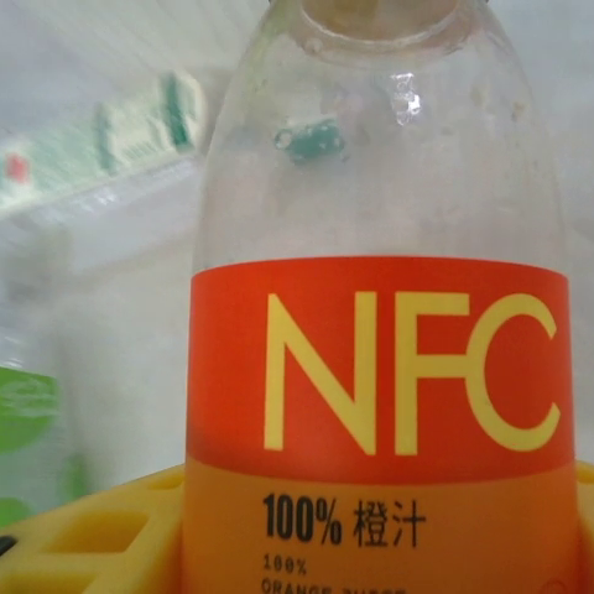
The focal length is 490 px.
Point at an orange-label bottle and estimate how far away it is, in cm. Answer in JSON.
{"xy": [380, 438], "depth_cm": 5.5}
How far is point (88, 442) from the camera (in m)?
0.238
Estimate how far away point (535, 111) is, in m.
0.230
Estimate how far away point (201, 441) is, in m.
0.064
